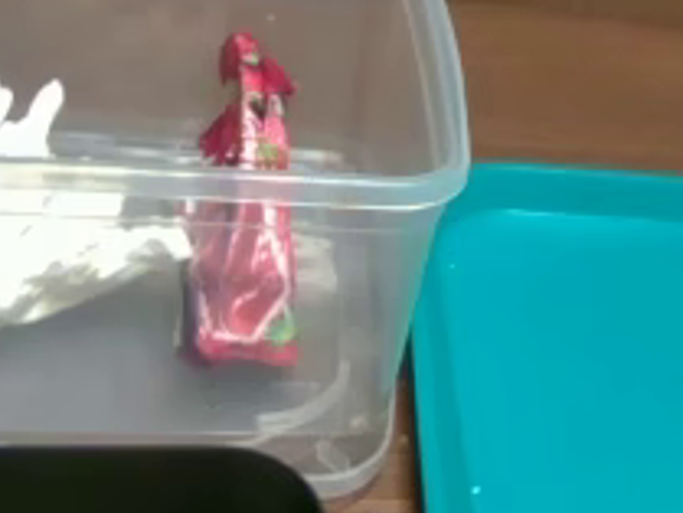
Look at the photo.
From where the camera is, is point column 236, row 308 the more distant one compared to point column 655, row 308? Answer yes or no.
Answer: no
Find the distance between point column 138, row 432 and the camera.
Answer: 29.7cm
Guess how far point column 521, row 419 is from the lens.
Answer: 33.9cm
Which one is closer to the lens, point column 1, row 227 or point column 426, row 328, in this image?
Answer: point column 1, row 227
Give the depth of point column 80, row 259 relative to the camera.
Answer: 26.1cm
